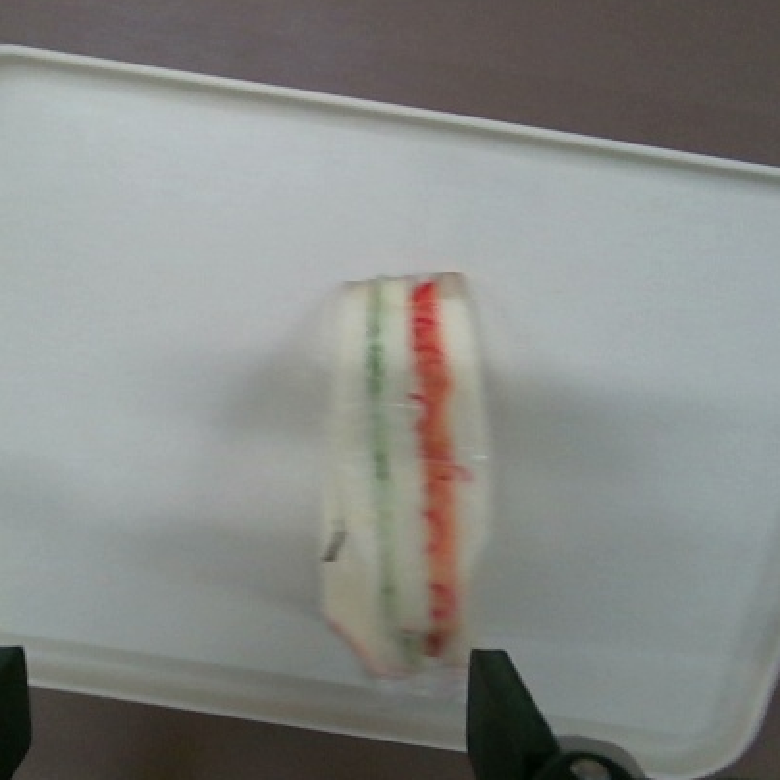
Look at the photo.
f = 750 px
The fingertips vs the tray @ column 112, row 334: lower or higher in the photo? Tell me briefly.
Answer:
In the photo, the fingertips appear lower than the tray @ column 112, row 334.
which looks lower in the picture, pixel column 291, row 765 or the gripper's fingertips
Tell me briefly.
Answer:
In the picture, pixel column 291, row 765 appears lower than the gripper's fingertips.
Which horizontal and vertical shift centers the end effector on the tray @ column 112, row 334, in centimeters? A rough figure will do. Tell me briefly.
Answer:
You'd go 7 cm to the left and 6 cm up.
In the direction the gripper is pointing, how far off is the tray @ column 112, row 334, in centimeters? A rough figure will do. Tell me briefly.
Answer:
16 cm or so.
